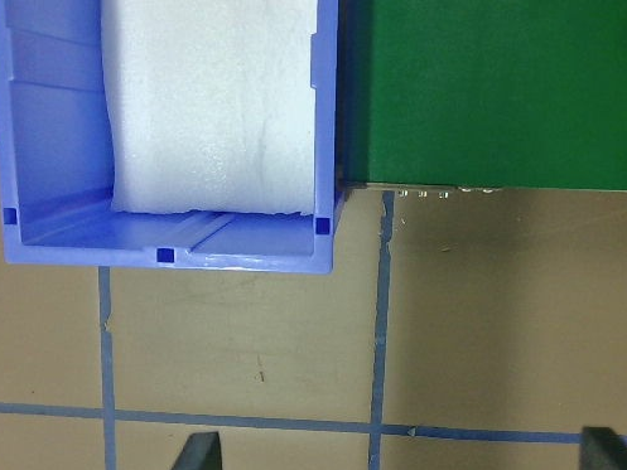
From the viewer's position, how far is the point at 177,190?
462 mm

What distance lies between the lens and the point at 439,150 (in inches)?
15.50

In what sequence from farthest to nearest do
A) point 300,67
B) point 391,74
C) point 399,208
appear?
point 399,208
point 300,67
point 391,74

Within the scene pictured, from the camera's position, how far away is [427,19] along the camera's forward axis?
0.380 metres

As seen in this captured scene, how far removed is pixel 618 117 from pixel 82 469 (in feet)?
1.777

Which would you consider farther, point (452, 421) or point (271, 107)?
point (452, 421)

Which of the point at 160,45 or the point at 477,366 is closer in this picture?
the point at 160,45

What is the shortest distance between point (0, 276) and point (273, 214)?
10.05 inches

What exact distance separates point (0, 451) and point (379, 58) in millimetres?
493

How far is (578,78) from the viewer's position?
1.239 ft

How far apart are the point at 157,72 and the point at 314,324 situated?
0.240 m

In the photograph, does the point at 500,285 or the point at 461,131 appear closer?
the point at 461,131

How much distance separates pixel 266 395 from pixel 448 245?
0.208 m

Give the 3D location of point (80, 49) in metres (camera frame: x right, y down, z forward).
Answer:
(-0.164, -0.131, 0.423)

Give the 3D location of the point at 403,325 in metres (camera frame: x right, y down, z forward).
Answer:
(0.077, 0.078, 0.500)

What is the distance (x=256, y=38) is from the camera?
0.433 m

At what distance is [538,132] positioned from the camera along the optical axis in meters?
0.386

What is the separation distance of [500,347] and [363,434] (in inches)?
5.67

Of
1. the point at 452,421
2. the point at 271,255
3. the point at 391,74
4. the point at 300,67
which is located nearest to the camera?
the point at 271,255

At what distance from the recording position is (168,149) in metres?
0.456

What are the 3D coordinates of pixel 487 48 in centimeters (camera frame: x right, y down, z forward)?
(11.5, -12.3, 38.0)

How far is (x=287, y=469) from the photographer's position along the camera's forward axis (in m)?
0.536

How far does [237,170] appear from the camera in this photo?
45.3cm
